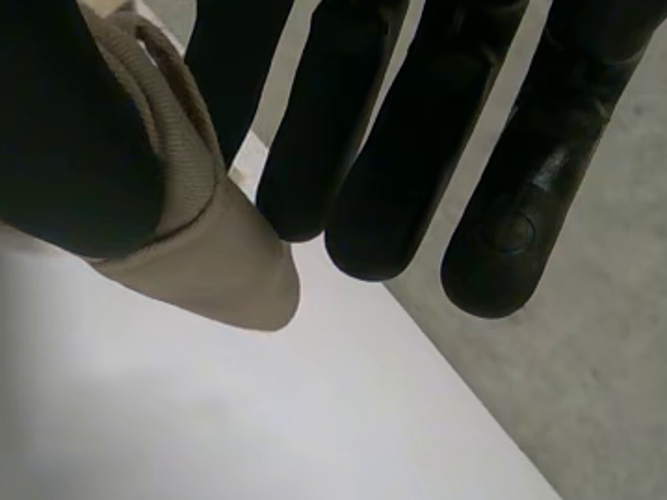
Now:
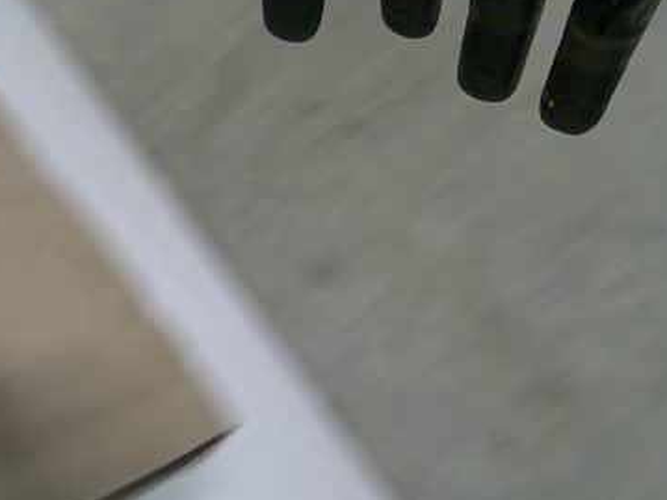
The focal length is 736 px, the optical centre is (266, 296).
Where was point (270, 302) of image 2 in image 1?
[456, 340]
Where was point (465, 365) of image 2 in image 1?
out of view
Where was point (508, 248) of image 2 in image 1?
out of view
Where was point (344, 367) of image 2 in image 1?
[540, 404]
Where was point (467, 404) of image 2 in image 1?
out of view
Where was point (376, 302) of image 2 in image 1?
[571, 335]
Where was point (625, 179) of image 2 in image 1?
out of view
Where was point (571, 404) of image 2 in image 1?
out of view
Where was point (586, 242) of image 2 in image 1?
out of view
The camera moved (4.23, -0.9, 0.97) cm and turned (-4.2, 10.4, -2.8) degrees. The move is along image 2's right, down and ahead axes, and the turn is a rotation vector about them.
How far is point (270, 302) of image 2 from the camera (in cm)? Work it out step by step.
Same point in image 1: (456, 340)
Lens distortion: small
With the camera's turn undone = (456, 340) rotated by (4.2, -10.4, 2.8) degrees = (317, 291)
Shift in x = 317 - 270 = 47 px
Pixels from centre = 317 - 266 = 51 px
Depth = (focal length * move right - pixels from centre * move ahead) / shift = (736 * 4.23 - 51 * 0.97) / 47 = (3113.28 - 49.47) / 47 = 3063.81 / 47 = 65.2 cm
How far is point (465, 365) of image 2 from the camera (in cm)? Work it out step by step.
Same point in image 1: out of view, so can't triangulate
Depth by eye ~ 59.4 cm
